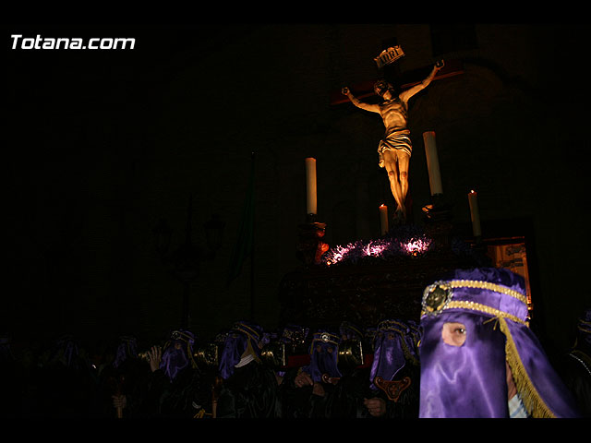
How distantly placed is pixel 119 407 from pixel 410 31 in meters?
9.58

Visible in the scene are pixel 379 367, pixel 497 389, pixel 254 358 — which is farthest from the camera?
pixel 254 358

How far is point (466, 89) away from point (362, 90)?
3183 millimetres

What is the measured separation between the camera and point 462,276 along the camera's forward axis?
6.99 ft

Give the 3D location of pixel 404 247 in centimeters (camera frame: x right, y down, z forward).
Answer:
(116, 28, 442)

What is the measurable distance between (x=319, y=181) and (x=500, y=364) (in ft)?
26.0

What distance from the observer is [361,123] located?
972 centimetres

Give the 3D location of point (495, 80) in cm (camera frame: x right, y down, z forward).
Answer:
(419, -295, 875)

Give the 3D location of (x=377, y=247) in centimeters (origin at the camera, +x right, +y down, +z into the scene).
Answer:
(89, 29, 456)

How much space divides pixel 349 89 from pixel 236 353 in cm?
465

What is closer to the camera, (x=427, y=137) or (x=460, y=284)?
(x=460, y=284)

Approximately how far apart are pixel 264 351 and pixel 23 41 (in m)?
9.70

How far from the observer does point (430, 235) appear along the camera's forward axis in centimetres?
425

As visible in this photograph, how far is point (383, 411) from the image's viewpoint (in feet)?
12.1

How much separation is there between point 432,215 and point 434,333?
2332mm

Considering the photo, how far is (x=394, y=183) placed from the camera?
588 centimetres

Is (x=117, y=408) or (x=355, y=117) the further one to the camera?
(x=355, y=117)

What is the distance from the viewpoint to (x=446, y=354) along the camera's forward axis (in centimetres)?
203

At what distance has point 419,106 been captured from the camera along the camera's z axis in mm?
9320

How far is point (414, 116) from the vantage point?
9336 mm

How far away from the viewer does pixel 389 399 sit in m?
3.78

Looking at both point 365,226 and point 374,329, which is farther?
point 365,226

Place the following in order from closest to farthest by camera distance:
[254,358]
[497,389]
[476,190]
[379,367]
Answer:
1. [497,389]
2. [379,367]
3. [254,358]
4. [476,190]
